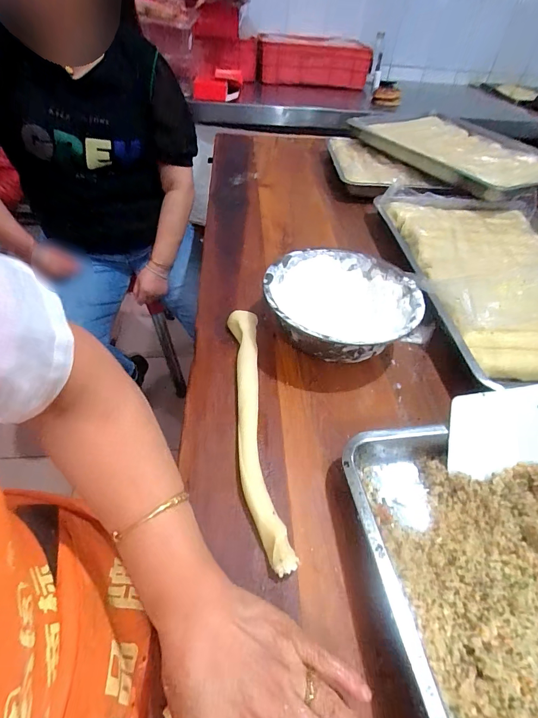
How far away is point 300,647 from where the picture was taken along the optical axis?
0.265 m

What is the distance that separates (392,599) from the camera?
0.923ft

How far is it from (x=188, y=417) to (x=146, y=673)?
0.785 ft

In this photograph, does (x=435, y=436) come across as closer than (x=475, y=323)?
Yes

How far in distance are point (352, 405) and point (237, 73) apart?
5.097 feet

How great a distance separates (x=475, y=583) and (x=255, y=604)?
0.646 ft

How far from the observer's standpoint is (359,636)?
1.001ft

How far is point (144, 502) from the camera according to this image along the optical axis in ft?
0.887

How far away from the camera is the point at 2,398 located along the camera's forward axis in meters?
0.214

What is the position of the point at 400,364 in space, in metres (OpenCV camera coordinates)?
(0.193, 0.008, 0.528)

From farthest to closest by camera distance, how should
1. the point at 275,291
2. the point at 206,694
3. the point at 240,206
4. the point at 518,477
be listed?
the point at 240,206, the point at 275,291, the point at 518,477, the point at 206,694

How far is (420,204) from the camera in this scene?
82.0cm

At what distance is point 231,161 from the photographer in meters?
1.183

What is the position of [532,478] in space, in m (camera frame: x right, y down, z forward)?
(0.287, 0.130, 0.391)

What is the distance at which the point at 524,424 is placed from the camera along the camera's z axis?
409 mm

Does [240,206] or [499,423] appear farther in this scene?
[240,206]

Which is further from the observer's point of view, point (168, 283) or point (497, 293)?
point (168, 283)

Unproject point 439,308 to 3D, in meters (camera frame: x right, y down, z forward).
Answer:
(0.254, -0.076, 0.535)

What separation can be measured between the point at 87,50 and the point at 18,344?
101.8 cm

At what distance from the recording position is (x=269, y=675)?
0.814ft

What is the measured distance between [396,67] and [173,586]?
2.259 m

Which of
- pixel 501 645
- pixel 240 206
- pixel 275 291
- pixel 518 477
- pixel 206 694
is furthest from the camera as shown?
pixel 240 206

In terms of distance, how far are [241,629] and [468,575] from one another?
8.20 inches
